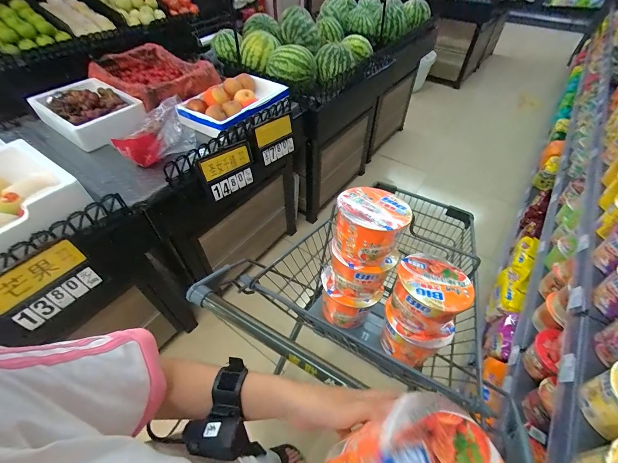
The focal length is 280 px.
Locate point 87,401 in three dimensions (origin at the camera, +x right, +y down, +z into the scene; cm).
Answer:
(-18.7, 14.4, 23.8)

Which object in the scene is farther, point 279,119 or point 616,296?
point 279,119

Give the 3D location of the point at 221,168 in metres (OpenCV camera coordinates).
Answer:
(-0.301, -0.216, 0.976)

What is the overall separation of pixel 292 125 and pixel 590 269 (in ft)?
3.688

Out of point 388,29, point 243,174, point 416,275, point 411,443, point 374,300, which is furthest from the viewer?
point 388,29

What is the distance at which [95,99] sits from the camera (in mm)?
989

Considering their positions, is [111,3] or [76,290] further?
[111,3]

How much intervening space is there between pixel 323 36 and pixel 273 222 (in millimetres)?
1037

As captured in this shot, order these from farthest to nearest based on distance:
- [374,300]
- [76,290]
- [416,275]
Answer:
1. [76,290]
2. [374,300]
3. [416,275]

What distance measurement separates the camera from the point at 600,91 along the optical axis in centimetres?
166.0

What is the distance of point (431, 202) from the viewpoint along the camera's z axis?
3.384 ft

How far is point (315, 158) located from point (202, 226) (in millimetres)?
755

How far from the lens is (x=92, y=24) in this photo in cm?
171.9

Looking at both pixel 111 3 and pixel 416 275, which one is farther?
pixel 111 3

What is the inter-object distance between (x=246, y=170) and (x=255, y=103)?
266 millimetres

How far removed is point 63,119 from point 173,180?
0.485 m

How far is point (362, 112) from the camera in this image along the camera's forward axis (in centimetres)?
163.0

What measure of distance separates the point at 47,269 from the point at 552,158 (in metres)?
2.476

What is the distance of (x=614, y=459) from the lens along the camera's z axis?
44.6 centimetres

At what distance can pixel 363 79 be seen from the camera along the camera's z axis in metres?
1.467

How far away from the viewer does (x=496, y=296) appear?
3.964 ft

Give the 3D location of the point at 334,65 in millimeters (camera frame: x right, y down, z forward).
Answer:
(118, -765, 1303)

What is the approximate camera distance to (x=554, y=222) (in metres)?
1.242
